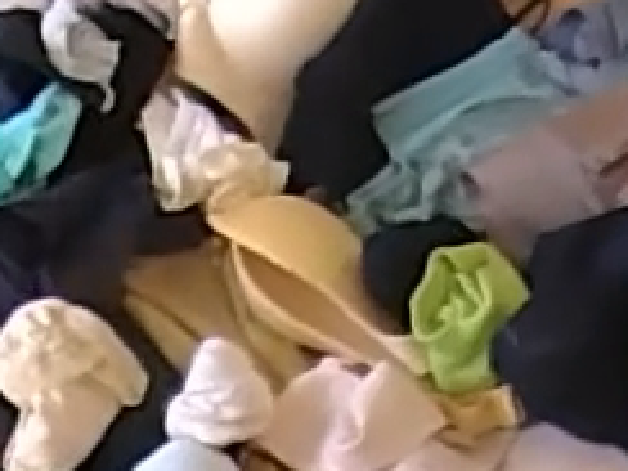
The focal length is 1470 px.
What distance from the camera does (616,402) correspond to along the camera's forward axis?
0.696 metres

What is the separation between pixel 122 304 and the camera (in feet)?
2.637

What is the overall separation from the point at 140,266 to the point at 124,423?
0.123 metres

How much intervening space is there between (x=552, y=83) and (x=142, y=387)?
1.131 ft

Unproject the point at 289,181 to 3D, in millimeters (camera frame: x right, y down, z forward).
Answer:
(-14, -31, 859)

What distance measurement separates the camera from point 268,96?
0.901 metres

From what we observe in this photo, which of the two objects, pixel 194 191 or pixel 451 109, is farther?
pixel 451 109

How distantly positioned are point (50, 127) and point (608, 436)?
13.71 inches

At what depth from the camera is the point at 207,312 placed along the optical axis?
31.87 inches

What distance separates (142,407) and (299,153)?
0.225 meters

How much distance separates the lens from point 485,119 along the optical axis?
89.0 cm

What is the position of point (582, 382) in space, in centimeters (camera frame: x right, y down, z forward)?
(12.7, 6.9, 68.3)

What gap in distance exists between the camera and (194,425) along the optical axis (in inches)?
27.76

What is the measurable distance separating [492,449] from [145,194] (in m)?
0.253

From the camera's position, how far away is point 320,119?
2.947ft

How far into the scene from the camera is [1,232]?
78.0 cm

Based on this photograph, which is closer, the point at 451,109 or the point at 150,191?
the point at 150,191

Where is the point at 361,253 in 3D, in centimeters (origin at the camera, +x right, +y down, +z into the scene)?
(2.6, 1.0, 78.8)

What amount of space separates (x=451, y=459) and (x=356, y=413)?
0.052 metres

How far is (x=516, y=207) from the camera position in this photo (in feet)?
2.691
